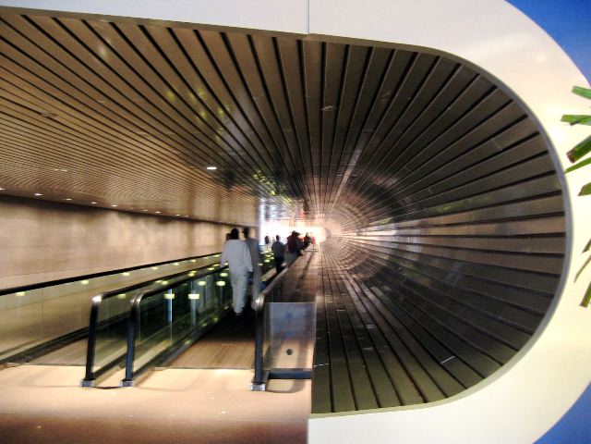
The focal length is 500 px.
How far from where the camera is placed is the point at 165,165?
30.4 ft

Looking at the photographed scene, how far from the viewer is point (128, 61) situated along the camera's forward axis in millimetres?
4078

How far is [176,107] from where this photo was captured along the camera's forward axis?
5.46 m

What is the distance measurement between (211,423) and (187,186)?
9.04 metres

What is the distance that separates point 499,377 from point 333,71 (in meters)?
2.81

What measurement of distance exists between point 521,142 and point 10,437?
4590 mm

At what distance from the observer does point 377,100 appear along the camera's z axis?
17.3ft

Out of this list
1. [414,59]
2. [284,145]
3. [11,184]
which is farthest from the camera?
[11,184]

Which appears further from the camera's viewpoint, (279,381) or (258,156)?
(258,156)

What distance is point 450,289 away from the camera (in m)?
6.42

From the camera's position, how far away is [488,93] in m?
4.02

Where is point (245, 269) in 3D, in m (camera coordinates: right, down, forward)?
(-0.91, 0.86, 9.01)

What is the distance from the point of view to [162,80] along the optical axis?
458cm

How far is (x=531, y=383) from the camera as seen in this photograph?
10.5 ft

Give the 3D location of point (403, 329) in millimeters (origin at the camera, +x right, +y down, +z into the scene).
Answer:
(1521, 1521, 7016)

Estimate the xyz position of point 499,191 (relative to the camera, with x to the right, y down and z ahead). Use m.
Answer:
(1.98, -0.29, 4.83)

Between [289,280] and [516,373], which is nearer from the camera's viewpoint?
[516,373]

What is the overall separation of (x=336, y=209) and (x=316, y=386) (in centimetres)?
1840

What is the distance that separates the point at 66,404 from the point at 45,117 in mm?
3203

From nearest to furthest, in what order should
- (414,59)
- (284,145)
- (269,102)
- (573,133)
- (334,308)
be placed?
1. (573,133)
2. (414,59)
3. (269,102)
4. (284,145)
5. (334,308)

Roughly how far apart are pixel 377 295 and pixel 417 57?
7482 millimetres

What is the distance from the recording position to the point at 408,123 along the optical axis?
19.9 ft
